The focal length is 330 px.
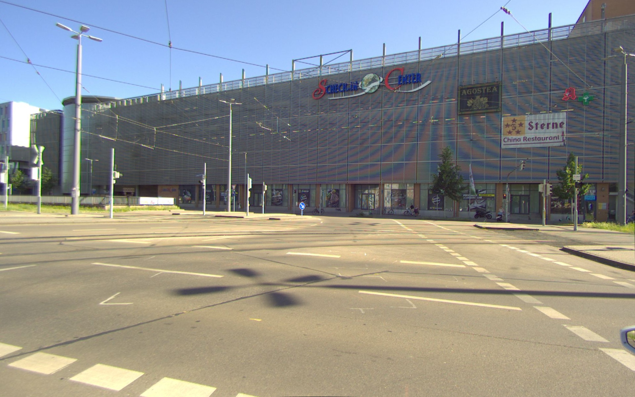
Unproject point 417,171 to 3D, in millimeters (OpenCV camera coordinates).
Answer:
(14266, -4174, 47458)

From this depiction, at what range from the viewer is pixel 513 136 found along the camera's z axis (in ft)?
140

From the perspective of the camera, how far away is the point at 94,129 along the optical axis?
78.8 meters

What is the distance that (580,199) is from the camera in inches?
1587

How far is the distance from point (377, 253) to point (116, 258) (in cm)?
610

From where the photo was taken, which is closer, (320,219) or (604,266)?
(604,266)

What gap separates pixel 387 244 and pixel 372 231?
4.66 metres

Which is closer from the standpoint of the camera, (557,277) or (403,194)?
(557,277)

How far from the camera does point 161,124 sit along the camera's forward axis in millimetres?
70768

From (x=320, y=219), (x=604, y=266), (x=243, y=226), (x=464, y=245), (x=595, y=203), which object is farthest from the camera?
(x=595, y=203)

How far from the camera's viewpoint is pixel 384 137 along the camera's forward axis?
49816mm

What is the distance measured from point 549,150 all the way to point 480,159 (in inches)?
311

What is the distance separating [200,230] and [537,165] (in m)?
43.5

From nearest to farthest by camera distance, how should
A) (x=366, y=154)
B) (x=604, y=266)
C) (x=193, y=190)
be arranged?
1. (x=604, y=266)
2. (x=366, y=154)
3. (x=193, y=190)

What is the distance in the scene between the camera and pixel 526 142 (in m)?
42.1

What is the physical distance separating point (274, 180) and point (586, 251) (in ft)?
166

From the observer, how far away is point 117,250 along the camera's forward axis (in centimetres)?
796

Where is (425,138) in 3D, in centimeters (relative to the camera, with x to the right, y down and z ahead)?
(1525, -869, 4717)

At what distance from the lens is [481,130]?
146 ft

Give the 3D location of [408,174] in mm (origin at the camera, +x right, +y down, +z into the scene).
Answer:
(13192, -3811, 48340)

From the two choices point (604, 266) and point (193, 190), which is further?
point (193, 190)

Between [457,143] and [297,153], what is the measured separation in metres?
25.2

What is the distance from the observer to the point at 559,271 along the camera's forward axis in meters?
7.04
